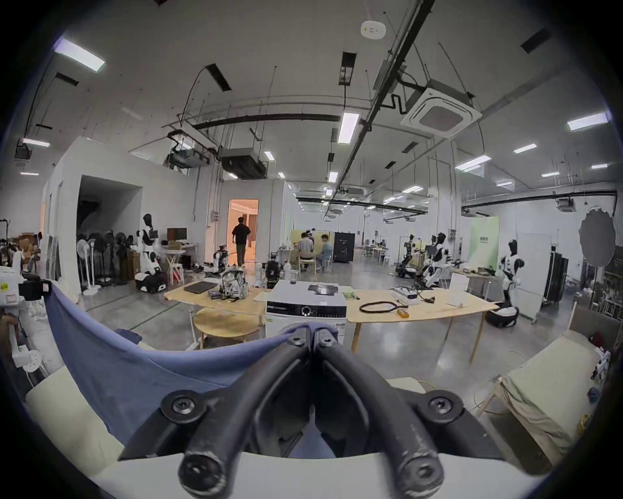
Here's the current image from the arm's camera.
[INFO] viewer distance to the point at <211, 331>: 4.6 ft.
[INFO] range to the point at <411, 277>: 18.8 ft.
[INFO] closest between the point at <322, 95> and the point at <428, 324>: The point at <428, 324>.
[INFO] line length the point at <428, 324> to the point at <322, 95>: 18.6 ft.
